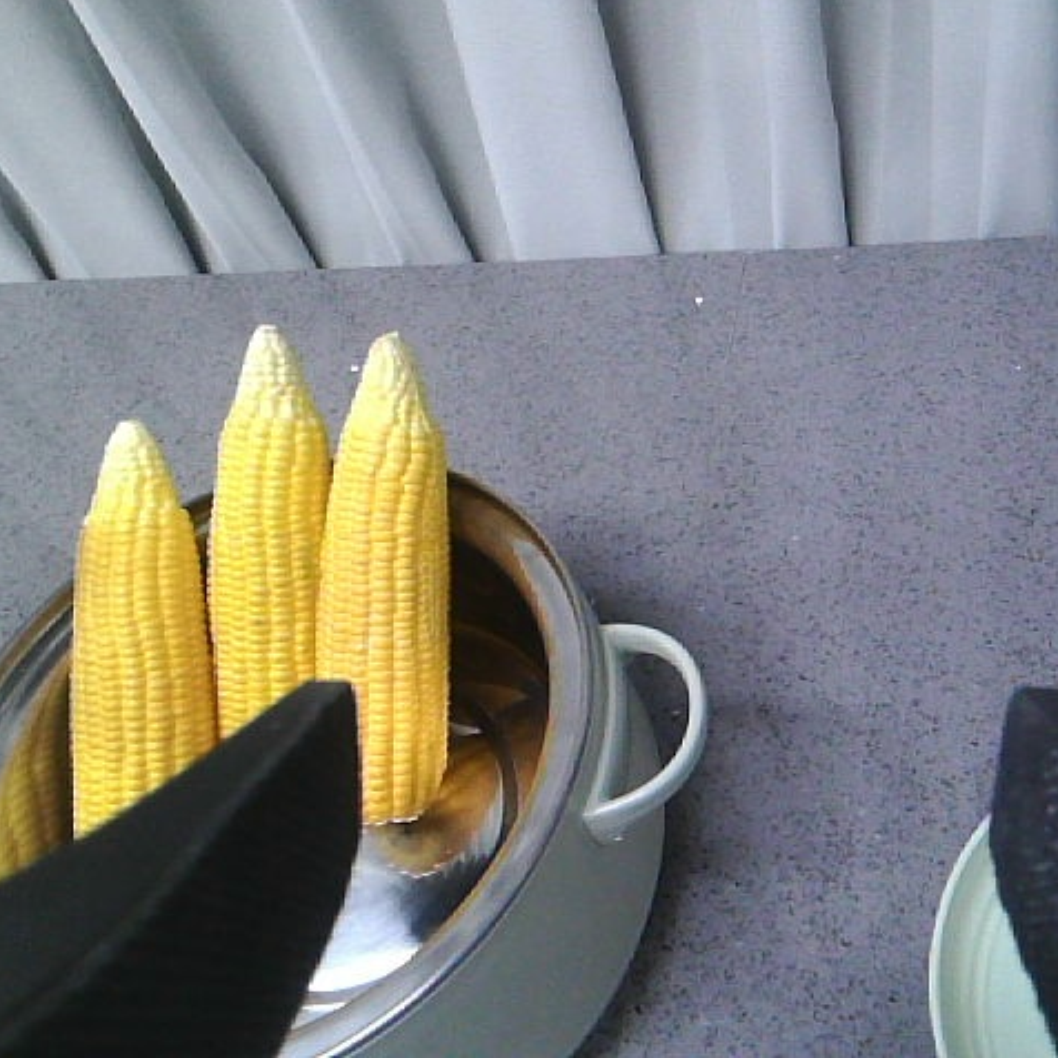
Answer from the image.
Measured end to end, the corn at [385, 579] is approximately 0.177 m.
The corn at [385, 579] is approximately 0.045 m in width.
Between the green plate and the pot, the nearer to the camera turns out to be the pot.
The corn at [385, 579] lies at roughly 0.396 m from the camera.
